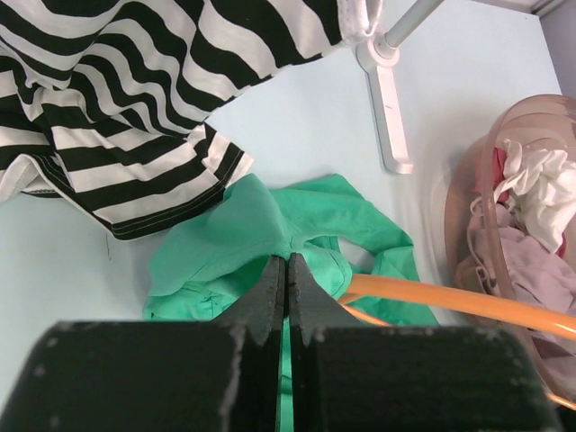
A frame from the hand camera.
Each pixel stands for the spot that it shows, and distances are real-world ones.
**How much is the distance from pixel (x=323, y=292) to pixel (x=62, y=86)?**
26.0cm

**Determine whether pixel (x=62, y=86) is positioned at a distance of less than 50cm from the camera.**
yes

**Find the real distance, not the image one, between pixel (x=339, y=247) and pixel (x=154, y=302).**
23.8cm

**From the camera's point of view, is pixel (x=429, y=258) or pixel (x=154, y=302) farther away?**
pixel (x=429, y=258)

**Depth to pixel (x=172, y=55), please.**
22.8cm

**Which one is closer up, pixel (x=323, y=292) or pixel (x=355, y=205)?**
pixel (x=323, y=292)

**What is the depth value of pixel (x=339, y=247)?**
43.8cm

